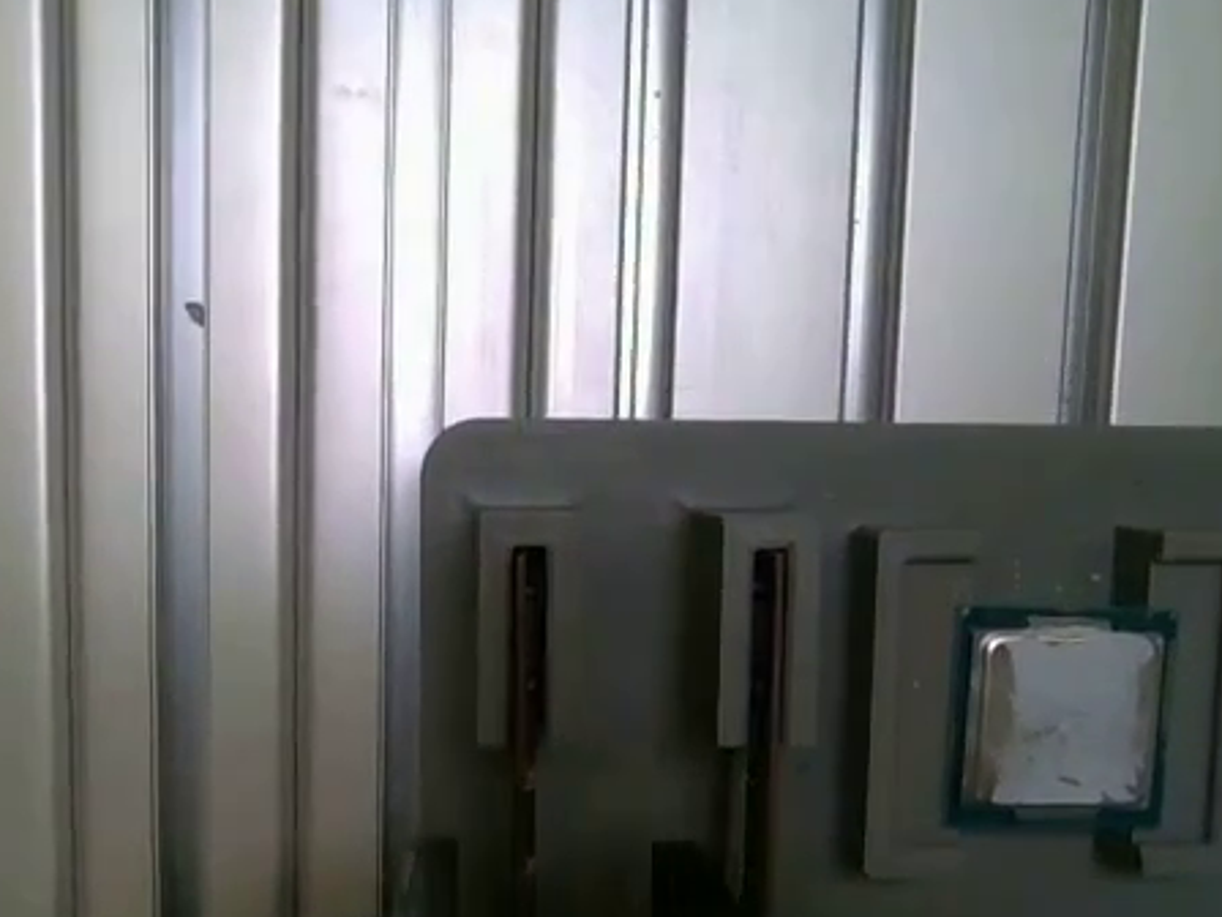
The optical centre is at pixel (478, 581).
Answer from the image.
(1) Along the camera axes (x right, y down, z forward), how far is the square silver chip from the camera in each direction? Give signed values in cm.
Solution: (9.4, 1.8, 17.3)
